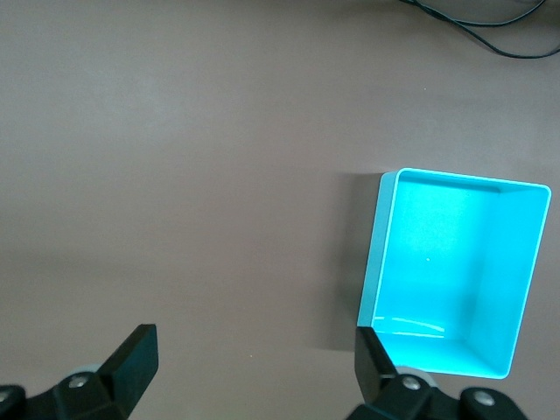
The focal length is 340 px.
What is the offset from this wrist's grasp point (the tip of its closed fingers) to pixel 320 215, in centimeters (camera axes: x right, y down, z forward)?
(7.9, -5.2, 44.1)

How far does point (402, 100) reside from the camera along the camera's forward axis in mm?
580

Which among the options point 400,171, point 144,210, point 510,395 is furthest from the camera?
point 510,395

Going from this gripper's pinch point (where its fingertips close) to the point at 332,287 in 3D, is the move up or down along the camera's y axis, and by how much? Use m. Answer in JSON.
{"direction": "down", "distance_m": 0.080}

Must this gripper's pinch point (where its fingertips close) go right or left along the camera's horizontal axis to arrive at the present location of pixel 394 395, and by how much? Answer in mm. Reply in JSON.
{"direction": "right", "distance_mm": 44}

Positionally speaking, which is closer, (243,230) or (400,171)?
(400,171)

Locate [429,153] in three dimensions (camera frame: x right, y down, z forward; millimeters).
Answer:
(259, -102, 594)

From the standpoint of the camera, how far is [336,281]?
62.2cm

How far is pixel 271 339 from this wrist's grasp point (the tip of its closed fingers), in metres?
0.504

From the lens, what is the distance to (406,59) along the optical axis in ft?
1.873

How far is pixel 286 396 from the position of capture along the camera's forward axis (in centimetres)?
65.2

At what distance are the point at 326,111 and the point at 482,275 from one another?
1.365 feet

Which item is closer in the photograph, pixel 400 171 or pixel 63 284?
pixel 400 171

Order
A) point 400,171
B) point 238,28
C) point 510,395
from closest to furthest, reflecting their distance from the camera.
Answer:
point 400,171 < point 238,28 < point 510,395

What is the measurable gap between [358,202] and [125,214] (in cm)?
41.3

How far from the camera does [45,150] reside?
578 millimetres

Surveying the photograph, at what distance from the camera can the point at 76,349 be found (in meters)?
0.629

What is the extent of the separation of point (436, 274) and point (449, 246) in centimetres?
5.7

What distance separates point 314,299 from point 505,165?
1.374 feet

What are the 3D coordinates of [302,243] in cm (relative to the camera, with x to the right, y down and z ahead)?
(3.6, 5.8, 61.1)

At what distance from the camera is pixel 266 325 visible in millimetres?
631

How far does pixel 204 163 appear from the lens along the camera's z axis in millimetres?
587

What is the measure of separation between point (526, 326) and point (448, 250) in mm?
222

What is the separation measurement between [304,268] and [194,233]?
0.206 m

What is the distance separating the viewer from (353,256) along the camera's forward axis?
616 mm

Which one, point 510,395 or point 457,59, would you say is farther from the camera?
point 510,395

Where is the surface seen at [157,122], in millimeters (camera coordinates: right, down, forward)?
(-212, -151, 576)
